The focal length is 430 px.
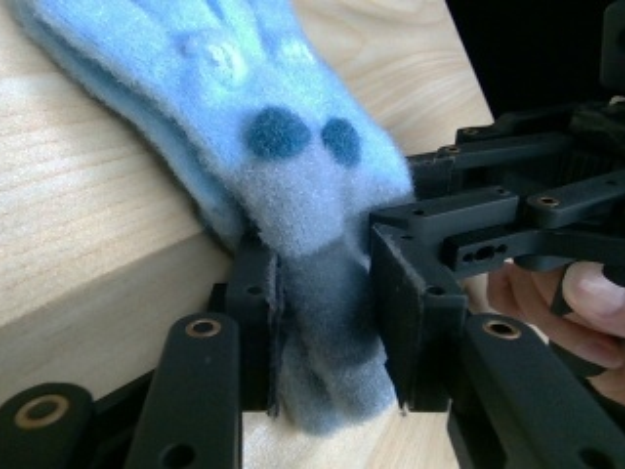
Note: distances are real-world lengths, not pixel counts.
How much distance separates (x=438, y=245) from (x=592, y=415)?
0.055m

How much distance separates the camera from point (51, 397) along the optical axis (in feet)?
0.175

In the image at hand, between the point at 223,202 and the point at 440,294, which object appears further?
the point at 223,202

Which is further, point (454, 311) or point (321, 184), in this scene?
point (321, 184)

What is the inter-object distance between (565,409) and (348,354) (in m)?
0.046

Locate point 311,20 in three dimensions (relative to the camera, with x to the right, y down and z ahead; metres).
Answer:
(-0.001, -0.086, 0.171)

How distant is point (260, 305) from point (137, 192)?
0.041m

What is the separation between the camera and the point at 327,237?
0.094 metres

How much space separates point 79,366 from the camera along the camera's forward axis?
72 millimetres

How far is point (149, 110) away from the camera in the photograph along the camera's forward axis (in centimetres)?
9.1

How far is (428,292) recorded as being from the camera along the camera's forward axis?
7.1 cm

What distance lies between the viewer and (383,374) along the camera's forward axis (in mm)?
94

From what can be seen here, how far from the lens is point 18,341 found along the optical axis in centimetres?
6.6

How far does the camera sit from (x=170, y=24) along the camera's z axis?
9.7 centimetres

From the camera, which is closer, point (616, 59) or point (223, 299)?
point (223, 299)

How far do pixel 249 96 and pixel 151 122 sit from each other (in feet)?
0.080

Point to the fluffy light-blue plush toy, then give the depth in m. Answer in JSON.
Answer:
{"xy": [237, 108], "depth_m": 0.100}

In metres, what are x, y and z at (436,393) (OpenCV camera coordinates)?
(0.021, 0.027, 0.073)
